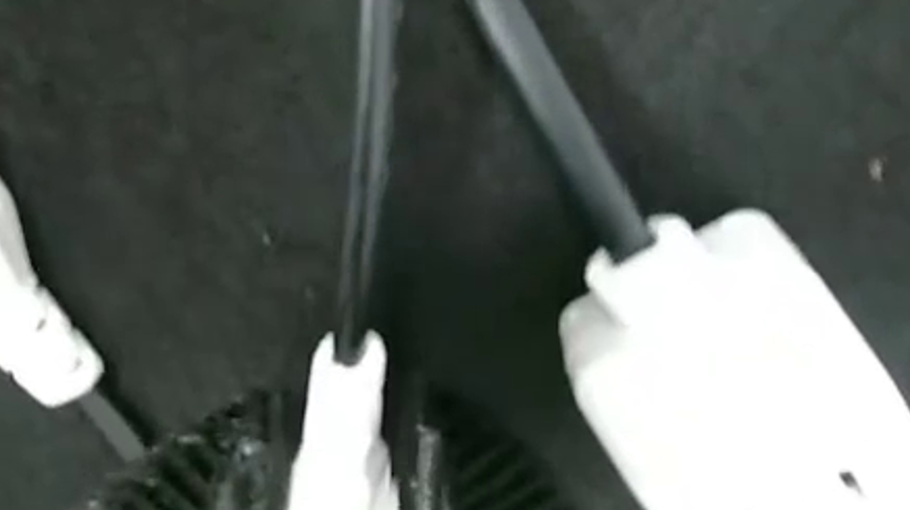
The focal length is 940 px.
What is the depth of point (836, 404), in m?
0.102
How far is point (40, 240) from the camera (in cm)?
11.4
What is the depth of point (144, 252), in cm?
11.5
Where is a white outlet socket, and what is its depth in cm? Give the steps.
Pixel: (765, 423)
Edge pixels: (638, 499), (872, 352)
Span in pixels = √((872 - 638)² + (499 - 352)²) = 276 px
Actual span ≈ 3.0 cm
Distance = focal length × actual span / span in pixels = 940 × 3.0 / 276 = 10.2 cm
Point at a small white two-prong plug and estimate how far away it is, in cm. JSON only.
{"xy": [332, 506], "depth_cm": 11.5}
